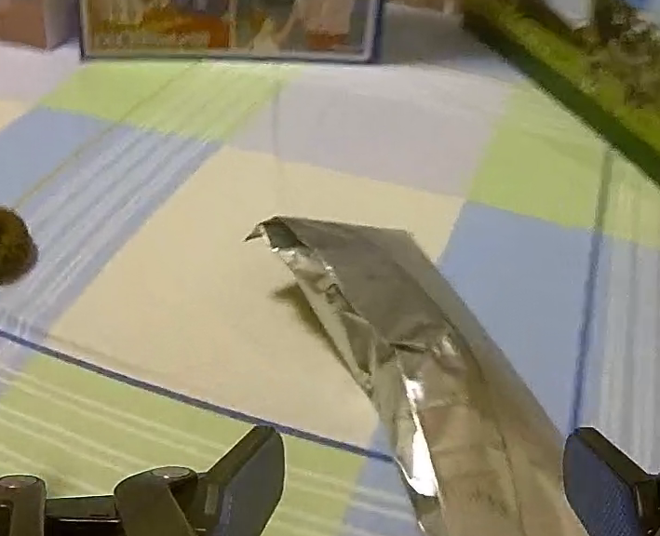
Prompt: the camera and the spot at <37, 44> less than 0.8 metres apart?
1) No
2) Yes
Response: 2

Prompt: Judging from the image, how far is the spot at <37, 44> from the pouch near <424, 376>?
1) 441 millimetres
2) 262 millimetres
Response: 1

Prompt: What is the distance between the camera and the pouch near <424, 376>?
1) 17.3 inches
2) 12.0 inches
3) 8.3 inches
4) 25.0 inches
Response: 3

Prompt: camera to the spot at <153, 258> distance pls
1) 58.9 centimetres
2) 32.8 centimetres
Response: 2

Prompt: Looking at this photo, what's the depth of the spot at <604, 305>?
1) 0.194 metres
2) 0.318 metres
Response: 2

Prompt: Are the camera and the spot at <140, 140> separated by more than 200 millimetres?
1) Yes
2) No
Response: 1

